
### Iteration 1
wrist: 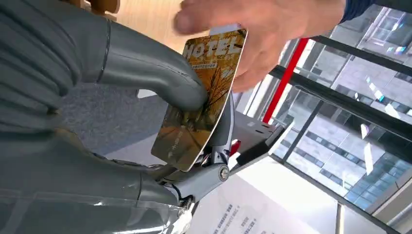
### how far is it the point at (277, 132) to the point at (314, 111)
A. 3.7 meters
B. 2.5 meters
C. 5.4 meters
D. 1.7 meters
B


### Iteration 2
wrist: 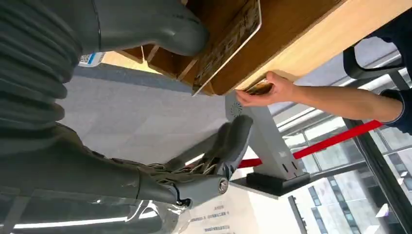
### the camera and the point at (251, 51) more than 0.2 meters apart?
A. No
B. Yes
A

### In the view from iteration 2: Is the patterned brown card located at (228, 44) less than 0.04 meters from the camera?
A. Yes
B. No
B


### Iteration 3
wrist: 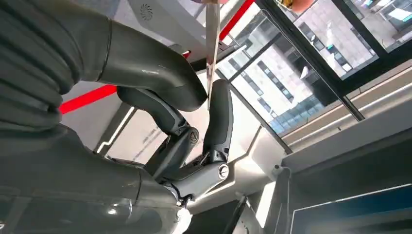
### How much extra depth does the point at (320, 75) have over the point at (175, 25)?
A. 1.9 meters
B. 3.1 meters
A

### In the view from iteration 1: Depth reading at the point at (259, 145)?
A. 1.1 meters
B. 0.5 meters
A

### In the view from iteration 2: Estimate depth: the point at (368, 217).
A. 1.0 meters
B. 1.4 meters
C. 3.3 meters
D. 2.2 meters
C

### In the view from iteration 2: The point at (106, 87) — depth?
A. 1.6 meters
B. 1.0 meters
A

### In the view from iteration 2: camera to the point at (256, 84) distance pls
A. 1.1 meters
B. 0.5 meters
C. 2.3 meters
B

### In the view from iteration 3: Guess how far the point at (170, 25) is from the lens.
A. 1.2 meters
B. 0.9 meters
A

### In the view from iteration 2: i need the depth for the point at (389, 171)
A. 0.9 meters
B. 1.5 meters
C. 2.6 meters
C

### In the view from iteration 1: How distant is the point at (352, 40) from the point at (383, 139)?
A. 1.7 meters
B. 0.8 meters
A

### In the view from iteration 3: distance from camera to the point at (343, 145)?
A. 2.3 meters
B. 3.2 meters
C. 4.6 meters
B

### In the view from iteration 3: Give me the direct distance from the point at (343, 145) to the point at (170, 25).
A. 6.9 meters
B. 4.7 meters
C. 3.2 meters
C

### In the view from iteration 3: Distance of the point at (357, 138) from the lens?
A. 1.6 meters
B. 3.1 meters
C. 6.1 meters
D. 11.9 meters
B

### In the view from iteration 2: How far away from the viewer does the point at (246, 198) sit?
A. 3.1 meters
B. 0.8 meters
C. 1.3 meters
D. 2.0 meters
A

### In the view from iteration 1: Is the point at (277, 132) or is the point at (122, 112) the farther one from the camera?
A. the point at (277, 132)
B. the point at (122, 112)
B

